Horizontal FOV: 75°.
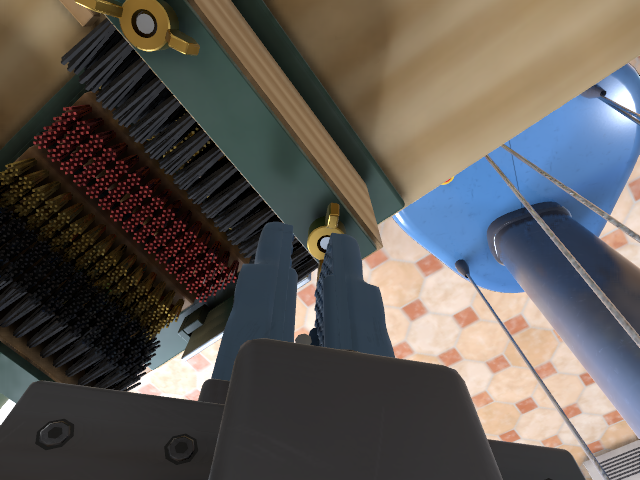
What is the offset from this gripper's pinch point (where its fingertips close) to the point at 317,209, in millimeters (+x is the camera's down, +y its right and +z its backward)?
(-21, 5, -24)

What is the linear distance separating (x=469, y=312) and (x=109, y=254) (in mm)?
1321

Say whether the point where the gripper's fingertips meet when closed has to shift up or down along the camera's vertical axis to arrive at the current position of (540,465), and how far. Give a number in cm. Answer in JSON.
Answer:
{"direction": "down", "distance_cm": 3.2}

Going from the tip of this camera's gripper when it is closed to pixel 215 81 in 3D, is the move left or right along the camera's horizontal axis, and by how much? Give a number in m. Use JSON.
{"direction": "left", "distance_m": 0.034}

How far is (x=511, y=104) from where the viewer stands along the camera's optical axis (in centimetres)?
26.3

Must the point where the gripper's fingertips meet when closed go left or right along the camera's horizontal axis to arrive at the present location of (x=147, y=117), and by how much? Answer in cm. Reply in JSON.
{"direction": "left", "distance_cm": 6.7}

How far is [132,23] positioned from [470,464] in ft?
0.522

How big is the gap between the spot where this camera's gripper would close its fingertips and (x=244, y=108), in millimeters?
64

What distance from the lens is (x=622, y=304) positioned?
0.622m

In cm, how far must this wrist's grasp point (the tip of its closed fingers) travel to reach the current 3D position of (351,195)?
5.6

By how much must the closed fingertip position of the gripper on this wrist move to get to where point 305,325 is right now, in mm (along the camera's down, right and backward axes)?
(285, -44, -1272)

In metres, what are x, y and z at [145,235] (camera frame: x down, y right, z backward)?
(-0.003, -0.106, -0.254)

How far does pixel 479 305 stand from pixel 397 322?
0.901ft

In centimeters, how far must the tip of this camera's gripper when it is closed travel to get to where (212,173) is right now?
6.4

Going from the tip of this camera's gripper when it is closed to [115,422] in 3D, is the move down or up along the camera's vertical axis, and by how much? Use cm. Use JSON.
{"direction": "down", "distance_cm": 2.0}

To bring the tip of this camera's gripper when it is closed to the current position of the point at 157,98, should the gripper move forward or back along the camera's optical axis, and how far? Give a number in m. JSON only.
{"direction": "forward", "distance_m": 0.024}

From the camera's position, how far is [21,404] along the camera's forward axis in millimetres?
63

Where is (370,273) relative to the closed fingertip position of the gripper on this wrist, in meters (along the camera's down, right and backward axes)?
(0.100, 0.167, -1.178)

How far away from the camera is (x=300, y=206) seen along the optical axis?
0.182 m

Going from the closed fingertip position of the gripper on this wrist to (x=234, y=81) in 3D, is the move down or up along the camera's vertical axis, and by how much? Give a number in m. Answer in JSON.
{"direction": "up", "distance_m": 0.068}
